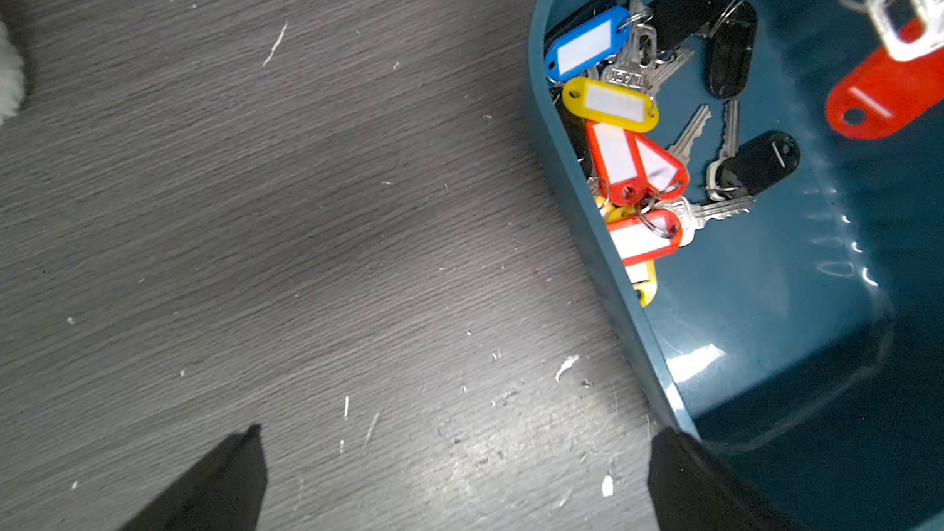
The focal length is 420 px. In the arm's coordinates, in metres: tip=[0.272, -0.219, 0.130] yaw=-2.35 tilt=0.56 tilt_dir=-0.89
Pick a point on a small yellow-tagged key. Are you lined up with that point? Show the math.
Small yellow-tagged key: at (603, 103)
Spot straight below the gripper: (431, 350)
Offset right in the image ≈ 0.083 m
Offset up in the image ≈ 0.113 m
Image right, in the arm's axes = (cos(yaw), sin(yaw)) = (cos(-2.35), sin(-2.35)) = (-0.703, -0.711)
Image up, in the arm's axes = (-sin(yaw), cos(yaw)) = (0.711, -0.703)
Move = offset right · image right + offset up · image up = 0.083 · (-0.703, -0.711) + 0.113 · (0.711, -0.703) = (0.022, -0.138) m
Target = tip + move = (0.272, -0.219) + (0.022, -0.138) = (0.294, -0.357) m
Length of the move = √(0.022² + (-0.138)²) = 0.140 m
Lined up (within 0.02 m)? 0.140 ≥ 0.02, so no
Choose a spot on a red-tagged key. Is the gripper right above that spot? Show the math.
Red-tagged key: at (611, 145)
Spot straight below the gripper: (431, 350)
Offset right in the image ≈ 0.090 m
Offset up in the image ≈ 0.096 m
Image right, in the arm's axes = (cos(yaw), sin(yaw)) = (cos(-2.35), sin(-2.35)) = (-0.703, -0.711)
Image up, in the arm's axes = (-sin(yaw), cos(yaw)) = (0.711, -0.703)
Move = offset right · image right + offset up · image up = 0.090 · (-0.703, -0.711) + 0.096 · (0.711, -0.703) = (0.005, -0.131) m
Target = tip + move = (0.272, -0.219) + (0.005, -0.131) = (0.277, -0.350) m
Length of the move = √(0.005² + (-0.131)²) = 0.131 m
Lined up (within 0.02 m)? 0.131 ≥ 0.02, so no
